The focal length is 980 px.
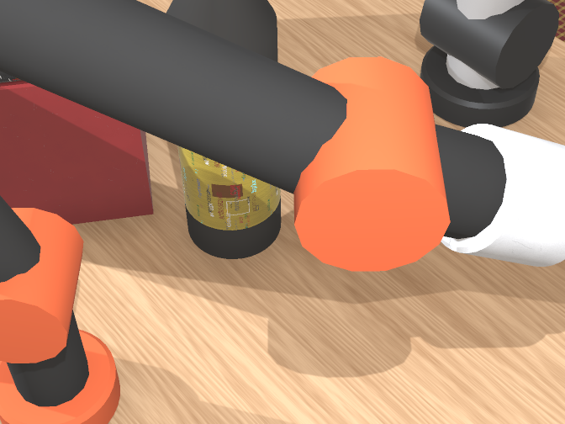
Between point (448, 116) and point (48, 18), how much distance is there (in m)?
0.623

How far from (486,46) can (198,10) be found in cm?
33.6

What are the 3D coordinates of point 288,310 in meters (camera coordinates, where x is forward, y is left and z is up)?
(0.852, -0.005, -0.086)

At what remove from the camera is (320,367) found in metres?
0.812

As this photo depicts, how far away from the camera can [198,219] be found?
86.7 centimetres

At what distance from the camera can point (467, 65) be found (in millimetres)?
973

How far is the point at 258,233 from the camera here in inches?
34.51

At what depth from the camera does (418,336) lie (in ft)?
2.731

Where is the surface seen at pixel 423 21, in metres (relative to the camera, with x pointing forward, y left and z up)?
(0.980, -0.141, 0.191)

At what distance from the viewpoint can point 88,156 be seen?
0.863 m

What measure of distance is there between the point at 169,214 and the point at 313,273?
0.154 meters

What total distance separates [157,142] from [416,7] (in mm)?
364

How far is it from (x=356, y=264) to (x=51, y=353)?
278 millimetres

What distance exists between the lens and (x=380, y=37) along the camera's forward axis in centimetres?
111.0

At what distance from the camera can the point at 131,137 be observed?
0.856 metres

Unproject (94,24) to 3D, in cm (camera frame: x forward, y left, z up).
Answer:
(44.9, 8.6, 8.6)

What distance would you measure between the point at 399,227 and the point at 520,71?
1.803 ft

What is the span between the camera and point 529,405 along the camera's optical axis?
786 mm
